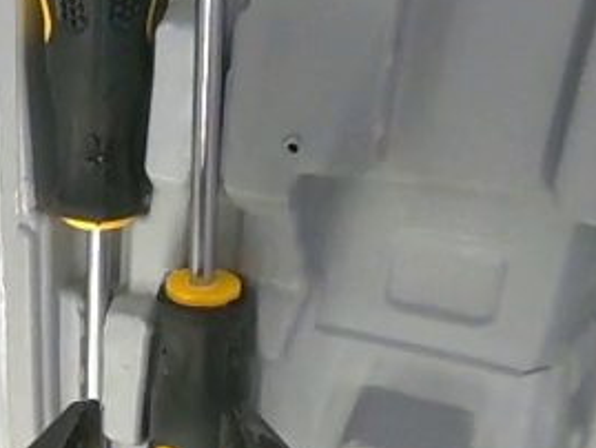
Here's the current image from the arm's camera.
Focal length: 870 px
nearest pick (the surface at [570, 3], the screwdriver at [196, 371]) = The surface at [570, 3]
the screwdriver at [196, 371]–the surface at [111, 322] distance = 22mm
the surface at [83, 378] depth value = 183mm
